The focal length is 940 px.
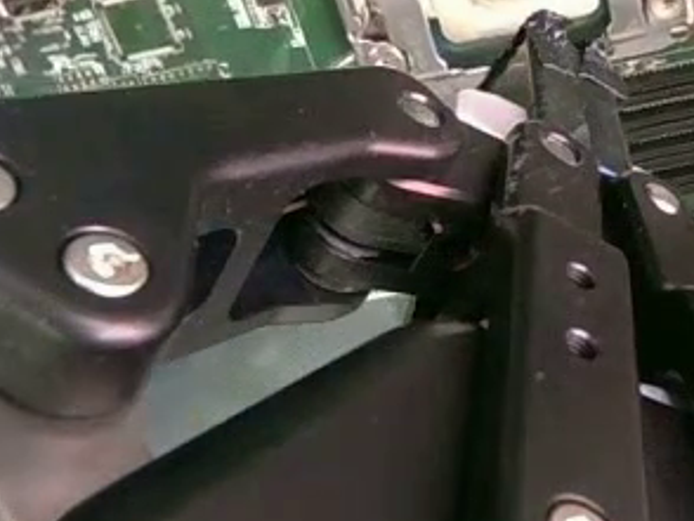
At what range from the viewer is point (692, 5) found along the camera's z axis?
20.9cm

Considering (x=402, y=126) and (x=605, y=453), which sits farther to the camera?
(x=402, y=126)

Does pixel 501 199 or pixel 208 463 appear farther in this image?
pixel 501 199

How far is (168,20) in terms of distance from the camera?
9.19 inches

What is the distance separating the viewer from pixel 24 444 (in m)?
0.072

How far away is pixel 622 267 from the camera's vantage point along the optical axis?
96mm

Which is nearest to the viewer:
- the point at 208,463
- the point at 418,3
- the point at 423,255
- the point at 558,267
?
the point at 208,463

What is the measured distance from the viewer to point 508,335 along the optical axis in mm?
81

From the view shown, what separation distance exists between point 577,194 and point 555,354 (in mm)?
37

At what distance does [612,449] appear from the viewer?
2.83 inches

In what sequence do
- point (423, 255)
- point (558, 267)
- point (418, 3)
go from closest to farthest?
point (558, 267) < point (423, 255) < point (418, 3)

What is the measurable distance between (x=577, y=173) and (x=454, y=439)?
0.050m

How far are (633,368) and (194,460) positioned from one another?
3.8 centimetres

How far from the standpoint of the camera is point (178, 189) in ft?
0.272

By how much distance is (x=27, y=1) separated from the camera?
0.723 feet

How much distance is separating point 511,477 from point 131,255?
0.108 ft

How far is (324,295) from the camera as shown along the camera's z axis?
11.0 cm

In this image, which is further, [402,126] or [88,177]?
[402,126]

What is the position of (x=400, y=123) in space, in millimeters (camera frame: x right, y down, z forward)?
(6, -16, 106)

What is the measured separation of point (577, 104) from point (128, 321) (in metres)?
0.086

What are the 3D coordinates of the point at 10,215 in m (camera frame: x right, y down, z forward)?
(-0.025, -0.004, 0.074)

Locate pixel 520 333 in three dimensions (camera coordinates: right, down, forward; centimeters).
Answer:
(1.5, 0.6, 8.0)

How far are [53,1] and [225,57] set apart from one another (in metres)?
0.042
